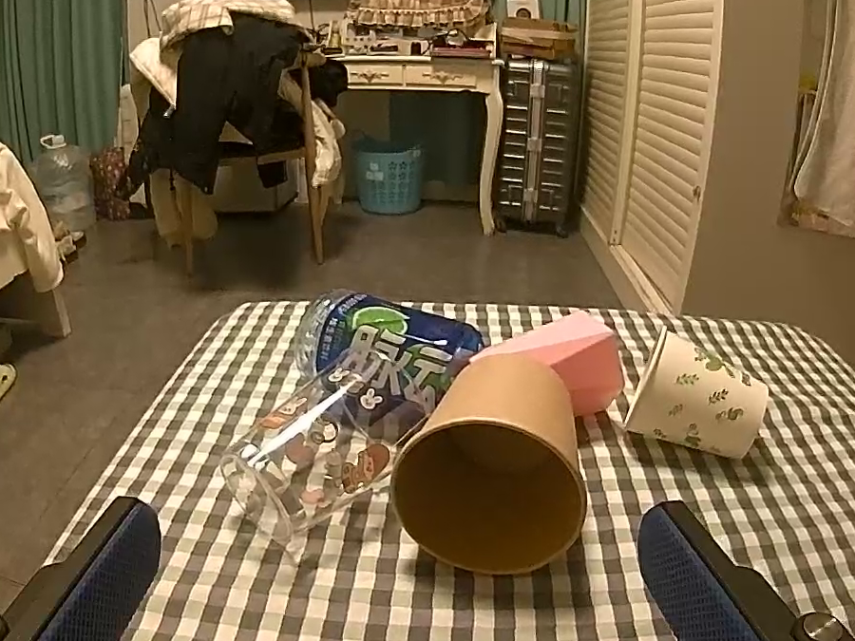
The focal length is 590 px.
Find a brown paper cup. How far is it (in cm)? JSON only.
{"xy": [491, 476], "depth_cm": 31.2}
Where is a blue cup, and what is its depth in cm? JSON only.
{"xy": [387, 348], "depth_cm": 34.4}
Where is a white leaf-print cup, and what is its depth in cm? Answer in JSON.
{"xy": [694, 395], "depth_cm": 30.8}
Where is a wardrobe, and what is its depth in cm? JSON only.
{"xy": [658, 19], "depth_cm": 141.8}
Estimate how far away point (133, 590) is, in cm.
9.2
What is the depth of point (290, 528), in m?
0.267
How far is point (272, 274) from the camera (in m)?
1.916
